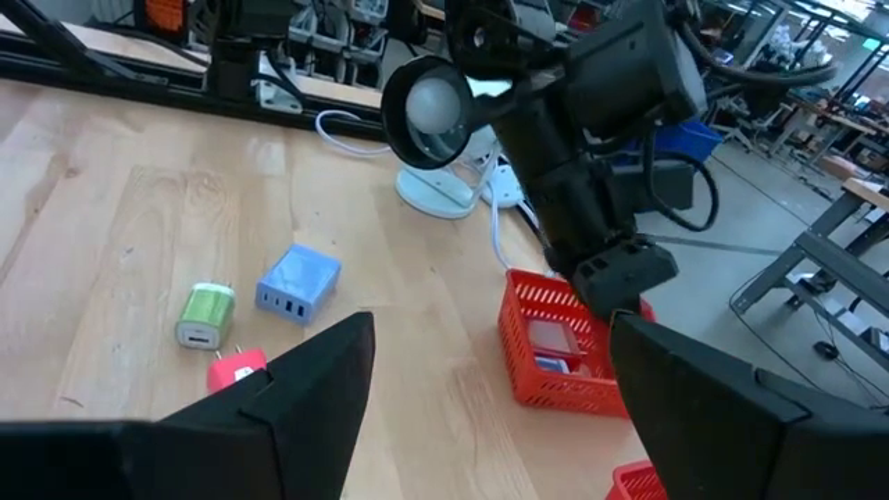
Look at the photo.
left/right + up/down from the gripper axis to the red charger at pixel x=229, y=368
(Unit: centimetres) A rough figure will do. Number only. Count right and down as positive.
(-14, 10)

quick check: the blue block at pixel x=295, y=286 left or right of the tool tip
left

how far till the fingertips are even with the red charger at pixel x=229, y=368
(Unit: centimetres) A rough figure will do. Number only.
12

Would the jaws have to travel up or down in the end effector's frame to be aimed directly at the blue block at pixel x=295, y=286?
down

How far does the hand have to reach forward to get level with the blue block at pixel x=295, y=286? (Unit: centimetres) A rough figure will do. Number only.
21

